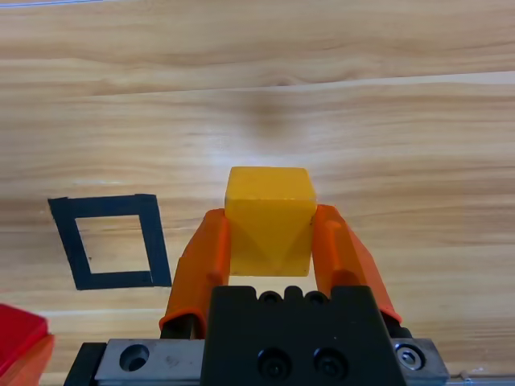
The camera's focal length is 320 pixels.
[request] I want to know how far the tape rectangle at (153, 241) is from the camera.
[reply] The tape rectangle at (153, 241) appears at a camera distance of 30.4 cm.
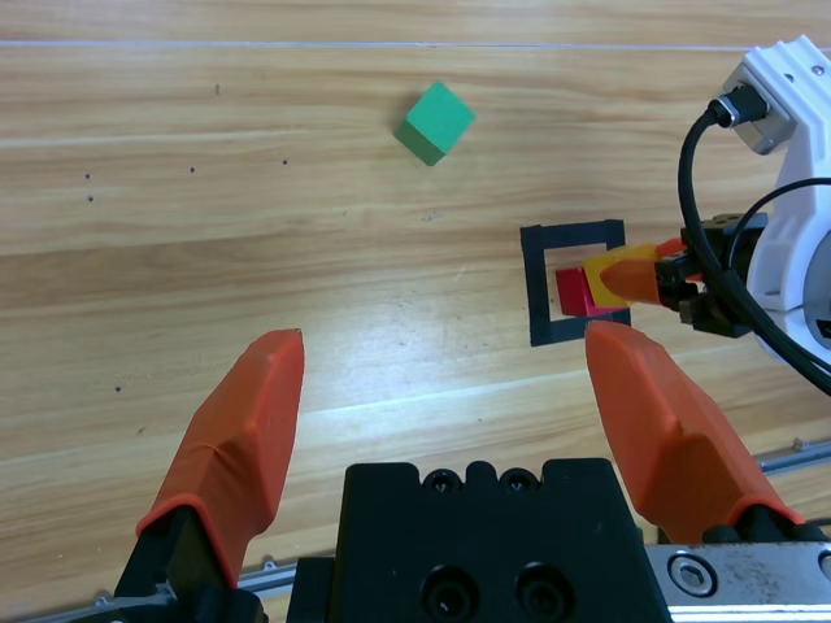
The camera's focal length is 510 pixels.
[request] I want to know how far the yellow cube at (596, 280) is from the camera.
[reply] The yellow cube at (596, 280) appears at a camera distance of 39.6 cm.
